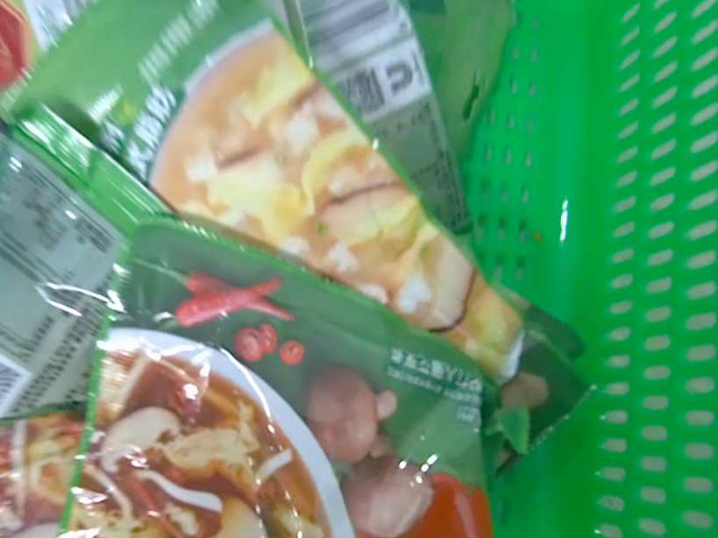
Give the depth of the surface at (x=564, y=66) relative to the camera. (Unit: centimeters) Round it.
22
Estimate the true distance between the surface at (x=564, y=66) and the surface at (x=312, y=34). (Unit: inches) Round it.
4
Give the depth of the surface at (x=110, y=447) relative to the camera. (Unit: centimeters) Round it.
11
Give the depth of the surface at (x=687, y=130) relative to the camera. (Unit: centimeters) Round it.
18
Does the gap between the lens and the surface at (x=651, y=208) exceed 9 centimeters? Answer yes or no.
yes
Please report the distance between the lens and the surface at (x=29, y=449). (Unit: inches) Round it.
4
